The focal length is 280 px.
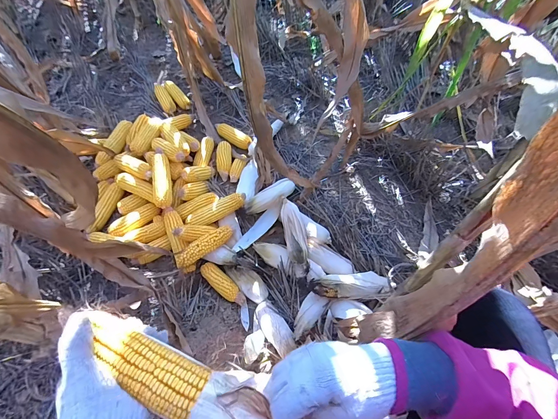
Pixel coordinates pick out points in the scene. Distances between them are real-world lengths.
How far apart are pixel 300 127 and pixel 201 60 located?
441 mm

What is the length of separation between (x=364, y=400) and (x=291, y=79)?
4.150 feet

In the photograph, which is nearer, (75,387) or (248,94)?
(75,387)

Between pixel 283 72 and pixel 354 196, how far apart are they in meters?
0.707

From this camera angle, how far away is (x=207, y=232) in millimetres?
849

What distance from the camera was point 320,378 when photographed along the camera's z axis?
0.246 metres

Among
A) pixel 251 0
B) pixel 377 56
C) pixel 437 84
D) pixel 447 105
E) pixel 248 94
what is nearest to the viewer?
pixel 251 0

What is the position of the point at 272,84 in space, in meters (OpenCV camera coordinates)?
(-0.031, -0.589, 1.328)

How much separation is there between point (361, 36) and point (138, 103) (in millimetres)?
1105

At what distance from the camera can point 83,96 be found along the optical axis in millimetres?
1219

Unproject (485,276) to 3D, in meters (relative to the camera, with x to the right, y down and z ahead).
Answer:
(0.170, 0.055, 0.231)

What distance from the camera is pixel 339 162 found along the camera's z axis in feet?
3.370

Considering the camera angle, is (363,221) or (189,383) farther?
(363,221)

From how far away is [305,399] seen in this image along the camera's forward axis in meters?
0.240

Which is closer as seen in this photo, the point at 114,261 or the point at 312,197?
the point at 114,261

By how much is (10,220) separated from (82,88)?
1091 mm

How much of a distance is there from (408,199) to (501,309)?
0.649 metres

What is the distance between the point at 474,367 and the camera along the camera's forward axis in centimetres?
25.3

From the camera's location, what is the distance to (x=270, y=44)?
136.5 centimetres

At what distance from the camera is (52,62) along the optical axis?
1.325 meters

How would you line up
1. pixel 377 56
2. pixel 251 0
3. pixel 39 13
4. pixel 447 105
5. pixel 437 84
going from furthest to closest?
pixel 39 13 > pixel 377 56 > pixel 437 84 > pixel 447 105 > pixel 251 0

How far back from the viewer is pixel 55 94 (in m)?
1.243

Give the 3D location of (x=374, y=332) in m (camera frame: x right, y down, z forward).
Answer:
(0.141, 0.183, 0.417)
